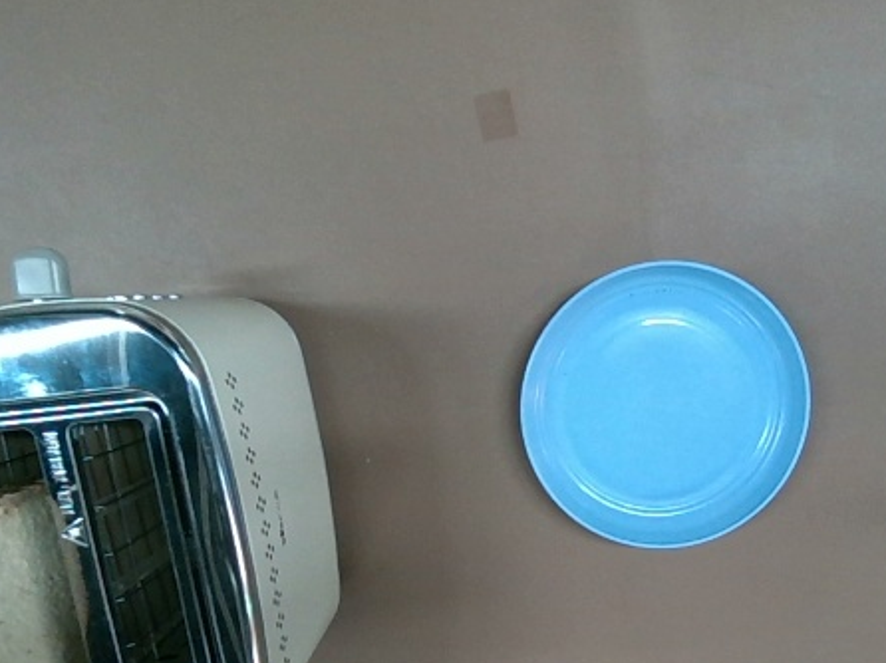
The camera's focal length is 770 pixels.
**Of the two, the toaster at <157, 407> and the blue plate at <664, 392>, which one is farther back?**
Farther: the blue plate

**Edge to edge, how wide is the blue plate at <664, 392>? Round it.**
20 centimeters or so.

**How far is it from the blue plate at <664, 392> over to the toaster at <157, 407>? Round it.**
Close to 32 centimeters.

